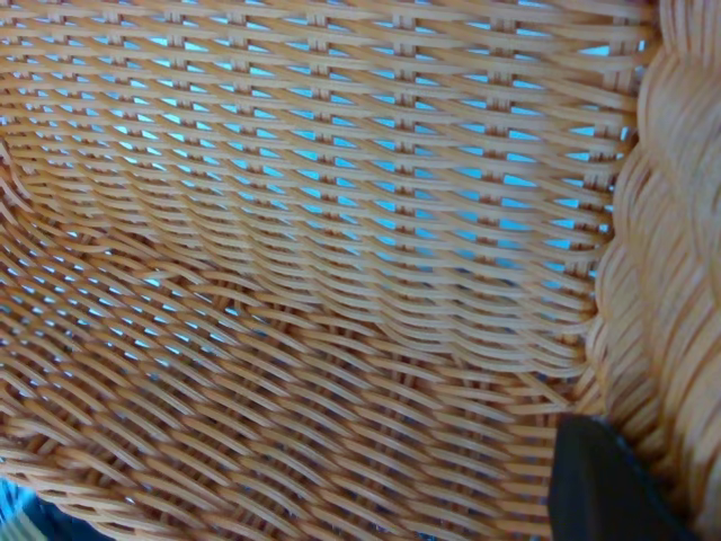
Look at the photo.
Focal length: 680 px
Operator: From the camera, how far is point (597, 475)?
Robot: Estimated at 10.1 cm.
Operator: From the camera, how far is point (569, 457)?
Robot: Estimated at 11.1 cm.
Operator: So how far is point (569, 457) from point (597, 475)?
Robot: About 1.0 cm, straight-line.
